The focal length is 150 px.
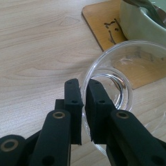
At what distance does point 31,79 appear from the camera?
0.171 meters

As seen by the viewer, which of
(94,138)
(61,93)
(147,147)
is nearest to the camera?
(147,147)

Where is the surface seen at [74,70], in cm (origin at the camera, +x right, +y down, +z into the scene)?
(-1.1, -1.6, 18.8)

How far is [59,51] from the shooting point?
19.2cm

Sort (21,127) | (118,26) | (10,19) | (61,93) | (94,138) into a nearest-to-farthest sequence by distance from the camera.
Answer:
(94,138), (21,127), (61,93), (10,19), (118,26)

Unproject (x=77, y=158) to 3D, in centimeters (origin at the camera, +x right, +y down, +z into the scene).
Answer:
(-0.6, 7.8, 15.3)

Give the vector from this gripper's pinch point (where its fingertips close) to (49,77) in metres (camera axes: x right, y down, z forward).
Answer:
(-0.037, -0.014, 0.063)

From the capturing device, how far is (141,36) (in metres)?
0.174

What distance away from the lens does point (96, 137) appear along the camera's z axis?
0.083 metres

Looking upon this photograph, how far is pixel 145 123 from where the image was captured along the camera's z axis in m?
0.188

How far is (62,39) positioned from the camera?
0.200 metres

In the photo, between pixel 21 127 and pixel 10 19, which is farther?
pixel 10 19

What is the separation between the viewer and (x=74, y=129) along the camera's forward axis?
0.264 ft

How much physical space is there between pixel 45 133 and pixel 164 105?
0.610 ft

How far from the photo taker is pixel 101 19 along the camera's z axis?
0.223m

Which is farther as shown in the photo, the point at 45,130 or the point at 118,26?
the point at 118,26

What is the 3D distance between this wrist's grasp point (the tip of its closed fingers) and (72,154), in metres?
0.077

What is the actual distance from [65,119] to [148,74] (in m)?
0.172

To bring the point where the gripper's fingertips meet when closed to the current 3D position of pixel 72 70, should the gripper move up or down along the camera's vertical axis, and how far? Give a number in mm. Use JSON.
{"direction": "up", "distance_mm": 23}

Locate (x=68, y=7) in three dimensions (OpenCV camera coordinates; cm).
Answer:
(-2.3, -11.3, 22.2)

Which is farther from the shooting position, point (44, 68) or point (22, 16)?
point (22, 16)

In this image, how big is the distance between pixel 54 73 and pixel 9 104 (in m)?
0.062

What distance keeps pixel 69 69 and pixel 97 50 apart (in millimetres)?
48

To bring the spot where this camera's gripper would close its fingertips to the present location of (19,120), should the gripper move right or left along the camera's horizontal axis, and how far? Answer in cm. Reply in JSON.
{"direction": "left", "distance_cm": 6.4}

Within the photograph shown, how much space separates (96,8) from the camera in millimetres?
229

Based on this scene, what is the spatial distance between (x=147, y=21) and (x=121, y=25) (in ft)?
0.162

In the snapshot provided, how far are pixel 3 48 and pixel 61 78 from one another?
82mm
